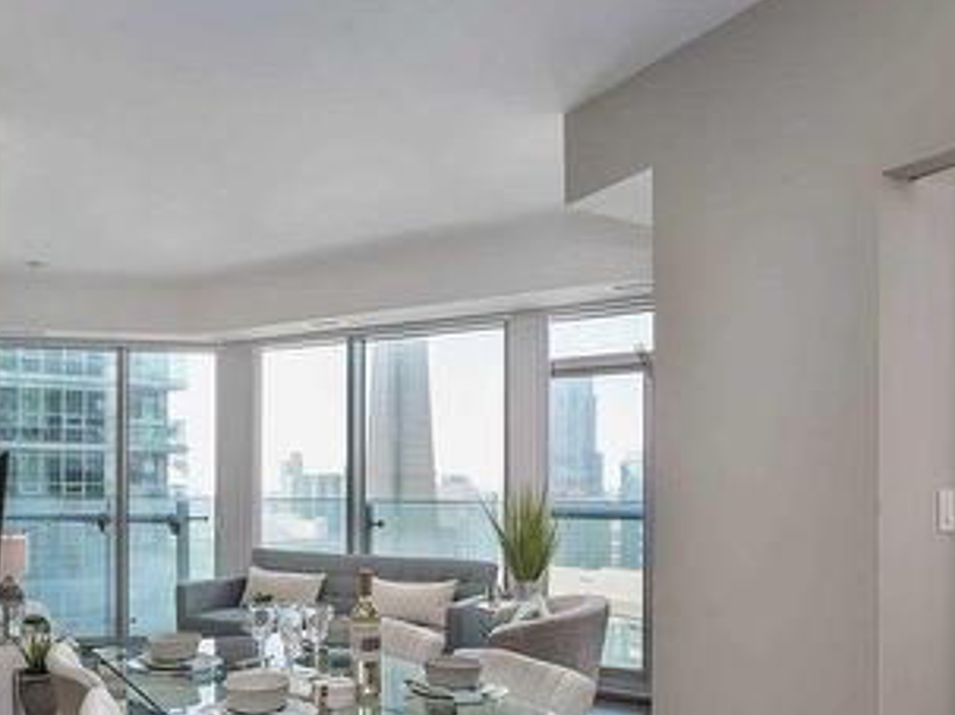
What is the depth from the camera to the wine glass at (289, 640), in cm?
274.6
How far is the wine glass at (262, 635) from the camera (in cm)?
273.7
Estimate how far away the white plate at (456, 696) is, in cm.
233.0
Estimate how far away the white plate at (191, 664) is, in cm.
267.3
